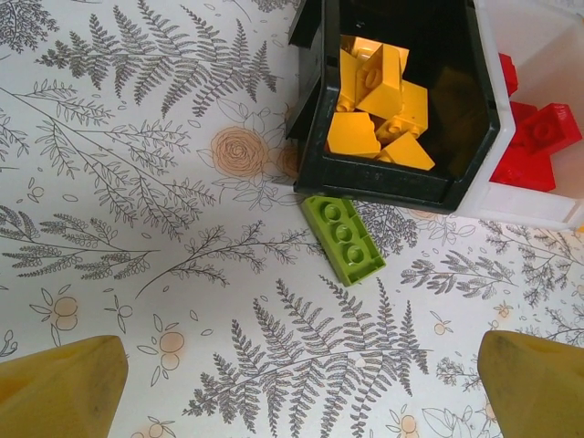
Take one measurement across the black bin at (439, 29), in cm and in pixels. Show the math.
Physical size ~ 12.8 cm
Edge pixels: (296, 106), (495, 106)
Size in the image = 495 - 296 = 199 px
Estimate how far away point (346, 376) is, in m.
0.221
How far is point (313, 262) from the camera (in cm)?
23.8
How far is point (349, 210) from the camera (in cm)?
24.8
